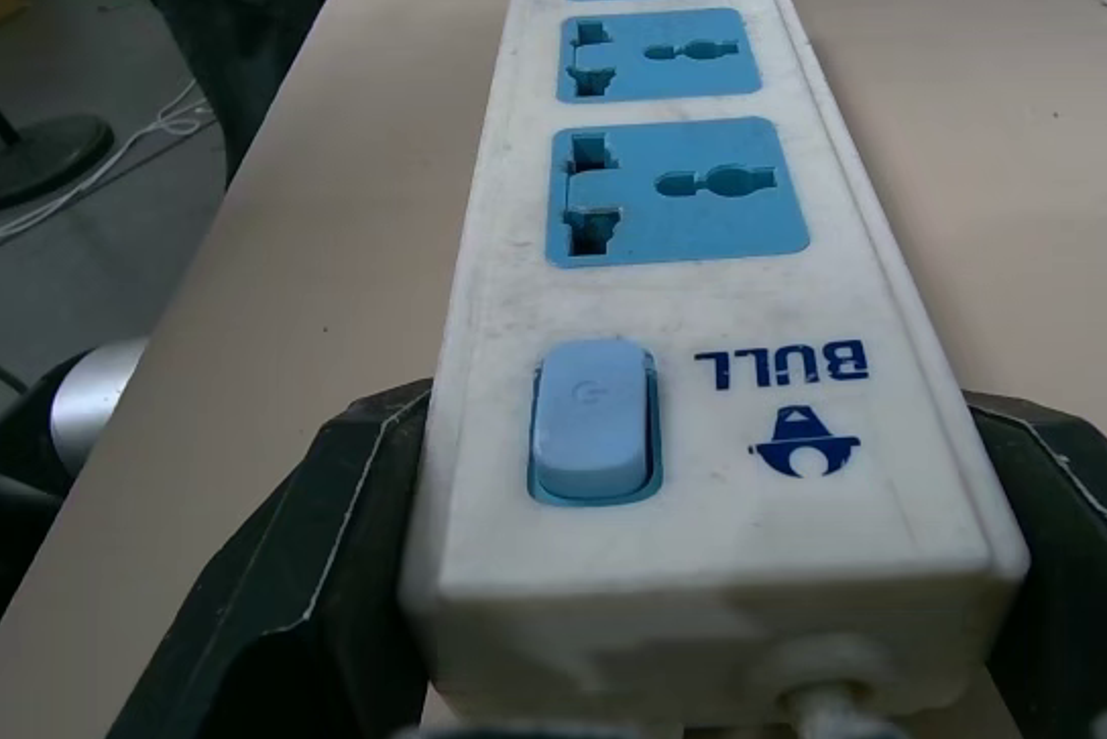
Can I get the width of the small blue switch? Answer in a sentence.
The width across the small blue switch works out to 10 millimeters.

